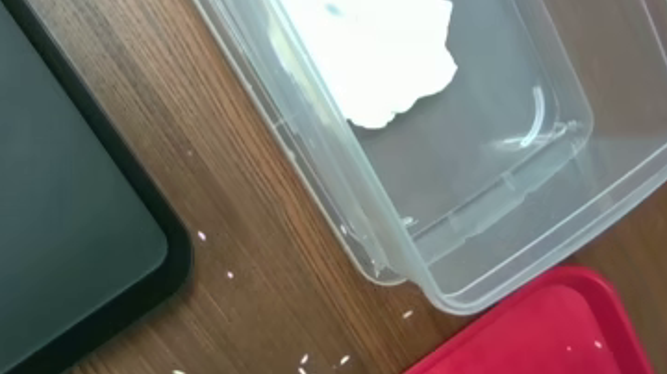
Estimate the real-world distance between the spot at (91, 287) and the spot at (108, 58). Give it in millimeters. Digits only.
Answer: 120
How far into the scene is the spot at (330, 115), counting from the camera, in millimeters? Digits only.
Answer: 244
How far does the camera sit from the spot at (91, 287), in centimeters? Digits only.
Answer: 30.8
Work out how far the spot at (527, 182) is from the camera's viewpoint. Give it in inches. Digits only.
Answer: 15.2
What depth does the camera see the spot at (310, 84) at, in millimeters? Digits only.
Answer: 248
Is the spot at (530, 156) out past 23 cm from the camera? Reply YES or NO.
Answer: YES
